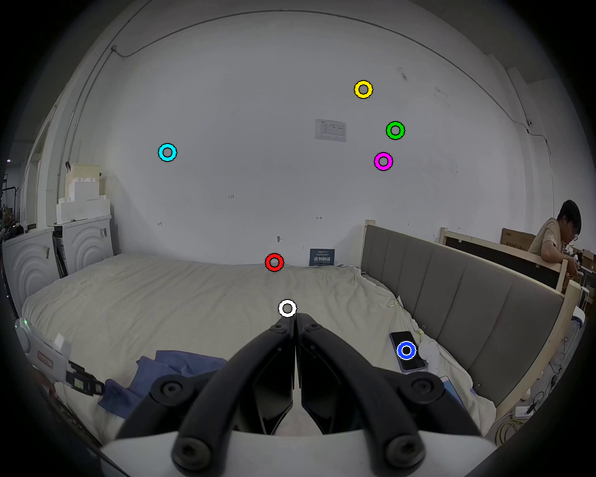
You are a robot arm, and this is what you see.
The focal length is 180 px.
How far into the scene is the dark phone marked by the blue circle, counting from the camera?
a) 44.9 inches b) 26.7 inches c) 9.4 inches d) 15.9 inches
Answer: d
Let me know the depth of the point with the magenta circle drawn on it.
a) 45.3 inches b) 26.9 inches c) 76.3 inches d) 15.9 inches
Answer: a
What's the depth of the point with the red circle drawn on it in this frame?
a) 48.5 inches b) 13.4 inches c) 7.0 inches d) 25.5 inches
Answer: a
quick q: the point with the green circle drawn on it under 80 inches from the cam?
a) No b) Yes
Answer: b
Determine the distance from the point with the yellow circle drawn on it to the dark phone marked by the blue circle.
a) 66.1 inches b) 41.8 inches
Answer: a
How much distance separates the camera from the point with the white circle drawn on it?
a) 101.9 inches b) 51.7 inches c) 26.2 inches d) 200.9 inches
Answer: c
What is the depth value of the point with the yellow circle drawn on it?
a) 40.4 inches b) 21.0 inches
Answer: a
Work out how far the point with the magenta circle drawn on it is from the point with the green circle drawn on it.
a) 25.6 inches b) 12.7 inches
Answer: b
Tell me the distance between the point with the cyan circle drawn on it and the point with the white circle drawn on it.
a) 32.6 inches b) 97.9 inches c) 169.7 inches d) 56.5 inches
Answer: d
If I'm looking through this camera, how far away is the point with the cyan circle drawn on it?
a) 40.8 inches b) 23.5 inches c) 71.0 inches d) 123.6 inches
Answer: a
